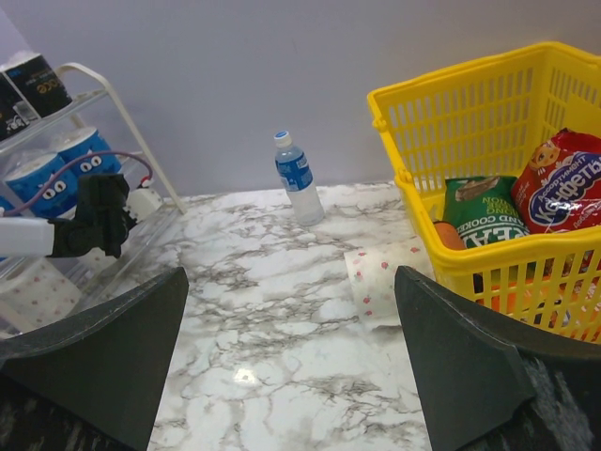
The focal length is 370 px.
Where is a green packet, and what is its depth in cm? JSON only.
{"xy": [481, 210], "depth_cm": 57.7}
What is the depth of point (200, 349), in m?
0.628
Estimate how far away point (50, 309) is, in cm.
72.3
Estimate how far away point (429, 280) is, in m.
0.121
